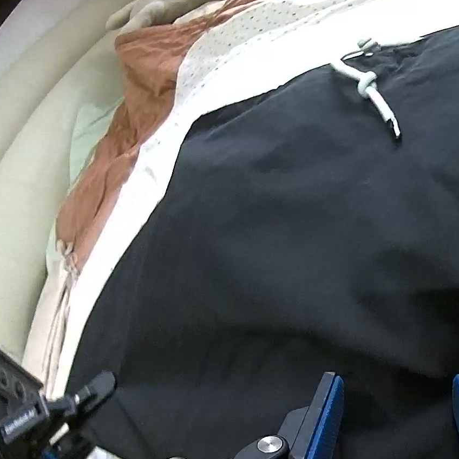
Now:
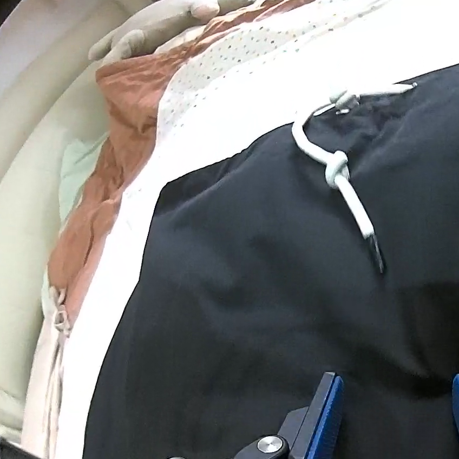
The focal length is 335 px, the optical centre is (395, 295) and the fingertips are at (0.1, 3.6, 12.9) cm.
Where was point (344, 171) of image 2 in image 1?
[373, 85]
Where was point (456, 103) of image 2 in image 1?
out of view
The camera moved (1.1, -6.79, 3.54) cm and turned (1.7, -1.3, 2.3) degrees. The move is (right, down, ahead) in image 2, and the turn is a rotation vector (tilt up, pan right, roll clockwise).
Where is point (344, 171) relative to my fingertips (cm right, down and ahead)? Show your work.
Same point in image 1: (373, 85)
Lens distortion: too large to triangulate
Depth: about 15.0 cm
Right of the camera: about -2.4 cm
Down from the camera: about -5.9 cm
Offset = (right, down, depth) - fingertips = (-2.4, -5.9, 15.0) - (0.1, 3.6, 12.9) = (-2.5, -9.5, 2.1) cm
Is that point where the fingertips would close? no
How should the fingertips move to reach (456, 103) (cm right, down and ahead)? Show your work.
Same point in image 1: out of view, so can't triangulate
Depth: about 14.5 cm
Right of the camera: about 3.0 cm
Down from the camera: about -9.5 cm
Offset = (right, down, depth) - fingertips = (3.0, -9.5, 14.5) - (0.1, 3.6, 12.9) = (2.9, -13.1, 1.6) cm
Is that point where the fingertips would close? no
